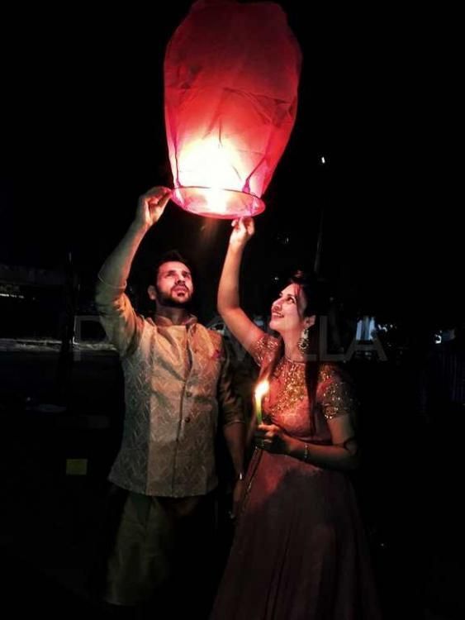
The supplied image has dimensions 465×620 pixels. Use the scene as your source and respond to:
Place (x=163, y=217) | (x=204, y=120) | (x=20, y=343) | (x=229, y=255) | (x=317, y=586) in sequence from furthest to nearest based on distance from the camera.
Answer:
(x=20, y=343) → (x=163, y=217) → (x=229, y=255) → (x=317, y=586) → (x=204, y=120)

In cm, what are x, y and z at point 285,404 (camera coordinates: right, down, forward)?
(31, 55, 272)

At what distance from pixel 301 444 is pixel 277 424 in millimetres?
315

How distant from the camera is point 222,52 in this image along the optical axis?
195cm

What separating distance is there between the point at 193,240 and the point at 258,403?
4591mm

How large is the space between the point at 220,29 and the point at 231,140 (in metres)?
0.46

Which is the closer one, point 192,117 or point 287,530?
point 192,117

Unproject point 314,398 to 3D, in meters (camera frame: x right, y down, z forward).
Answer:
(0.46, 0.50, 2.64)

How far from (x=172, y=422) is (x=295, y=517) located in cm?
87

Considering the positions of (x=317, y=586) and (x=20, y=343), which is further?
(x=20, y=343)

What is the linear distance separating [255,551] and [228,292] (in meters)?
1.58

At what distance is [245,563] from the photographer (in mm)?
2664

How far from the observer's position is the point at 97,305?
2691 millimetres

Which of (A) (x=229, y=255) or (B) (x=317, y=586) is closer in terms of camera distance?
(B) (x=317, y=586)

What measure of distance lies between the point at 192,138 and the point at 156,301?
134 cm

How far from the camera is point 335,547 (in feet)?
8.19

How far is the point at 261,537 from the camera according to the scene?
8.69 ft

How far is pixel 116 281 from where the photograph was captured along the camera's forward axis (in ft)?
8.38

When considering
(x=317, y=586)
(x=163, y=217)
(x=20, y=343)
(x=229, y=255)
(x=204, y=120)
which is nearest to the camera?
(x=204, y=120)

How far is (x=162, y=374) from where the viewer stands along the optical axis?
2.85 meters

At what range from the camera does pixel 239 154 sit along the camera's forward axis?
2025 mm

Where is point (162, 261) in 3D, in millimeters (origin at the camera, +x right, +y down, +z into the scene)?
(-454, -312, 3031)

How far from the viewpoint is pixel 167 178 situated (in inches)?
245
